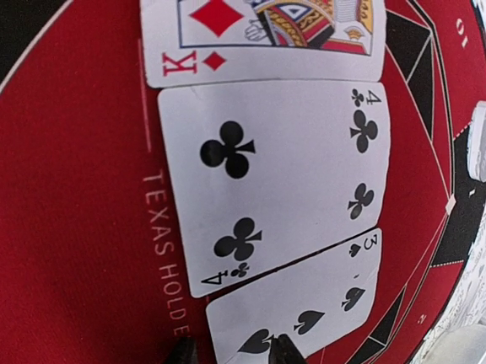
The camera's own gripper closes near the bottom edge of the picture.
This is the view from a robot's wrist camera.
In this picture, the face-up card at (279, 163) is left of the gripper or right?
Right.

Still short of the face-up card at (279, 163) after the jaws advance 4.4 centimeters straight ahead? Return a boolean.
False

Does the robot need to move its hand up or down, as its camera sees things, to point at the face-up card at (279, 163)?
Up.

